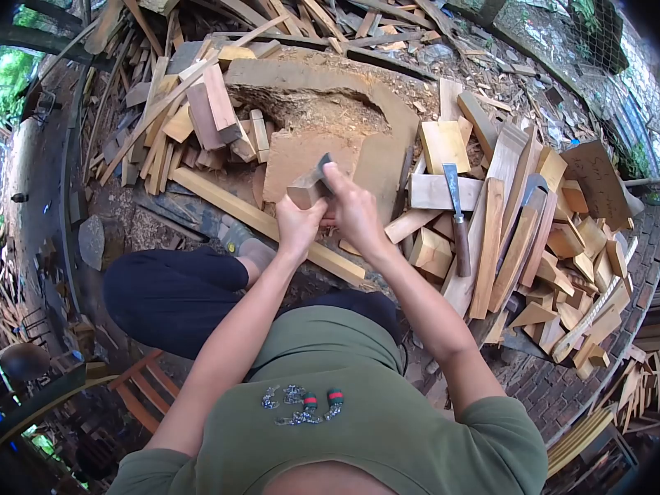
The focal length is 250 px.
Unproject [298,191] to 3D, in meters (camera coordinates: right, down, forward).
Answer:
(-0.047, -0.084, 0.377)

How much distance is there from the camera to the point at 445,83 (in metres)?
0.561

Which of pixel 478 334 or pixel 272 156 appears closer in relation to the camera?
pixel 272 156

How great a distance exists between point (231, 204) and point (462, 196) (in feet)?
1.860

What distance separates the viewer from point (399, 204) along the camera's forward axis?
61.9 centimetres

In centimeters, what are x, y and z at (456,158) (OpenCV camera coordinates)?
(32.0, -22.4, 55.6)

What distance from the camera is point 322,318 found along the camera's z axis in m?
0.360

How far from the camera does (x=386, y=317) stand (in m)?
0.478

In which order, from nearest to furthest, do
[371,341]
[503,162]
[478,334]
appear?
[371,341], [503,162], [478,334]

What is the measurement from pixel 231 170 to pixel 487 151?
0.708m

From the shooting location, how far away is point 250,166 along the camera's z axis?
0.636 m

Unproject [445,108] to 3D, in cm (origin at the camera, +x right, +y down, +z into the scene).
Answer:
(32.3, -38.2, 57.2)

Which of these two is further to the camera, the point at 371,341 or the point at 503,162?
the point at 503,162

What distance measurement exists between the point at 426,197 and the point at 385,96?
0.794 feet

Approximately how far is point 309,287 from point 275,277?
99.3cm

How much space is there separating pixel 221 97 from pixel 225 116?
0.063m

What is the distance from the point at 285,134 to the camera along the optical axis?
1.545 ft

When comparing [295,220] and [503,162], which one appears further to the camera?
[503,162]

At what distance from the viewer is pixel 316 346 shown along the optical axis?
0.351m

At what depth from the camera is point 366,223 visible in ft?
1.153

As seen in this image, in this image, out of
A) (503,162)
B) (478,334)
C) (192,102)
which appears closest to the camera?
(192,102)

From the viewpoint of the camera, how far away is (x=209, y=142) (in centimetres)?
47.8

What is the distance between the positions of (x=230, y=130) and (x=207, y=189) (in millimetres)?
194
